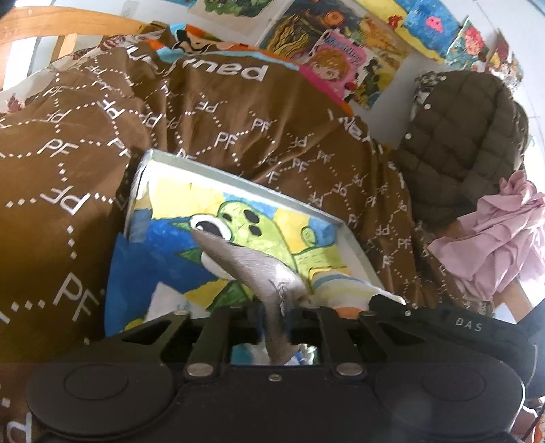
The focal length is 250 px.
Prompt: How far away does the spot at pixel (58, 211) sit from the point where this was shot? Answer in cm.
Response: It's 12.5 cm away.

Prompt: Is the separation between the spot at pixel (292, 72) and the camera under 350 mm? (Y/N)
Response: N.

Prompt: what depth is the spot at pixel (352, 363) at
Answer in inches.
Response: About 2.4 in from the camera.

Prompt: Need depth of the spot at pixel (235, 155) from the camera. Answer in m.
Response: 0.391 m from the camera.

